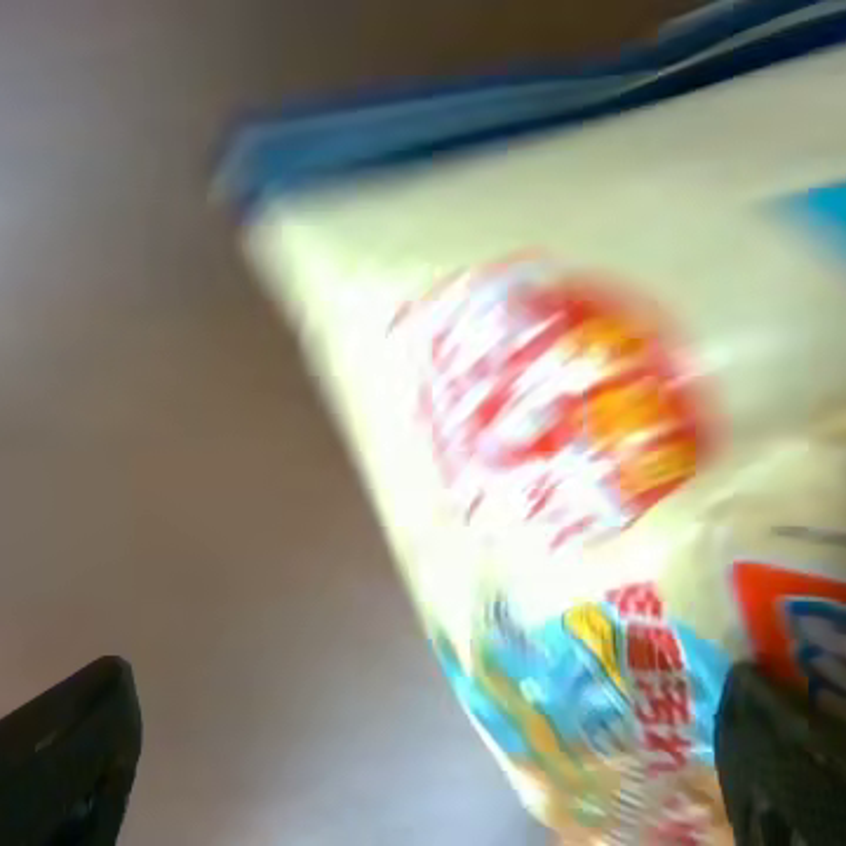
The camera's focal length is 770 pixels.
State the up/down offset of the packet located at (692,400) from the gripper's pointing line in the tool frame.
A) up by 3.7 cm
B) down by 3.7 cm
-> A)
In gripper-forward terms, how far away is the packet located at (692,400) from the tips in cm?
-> 0.8 cm
left or right for the packet located at (692,400)
A) right
B) left
-> A)
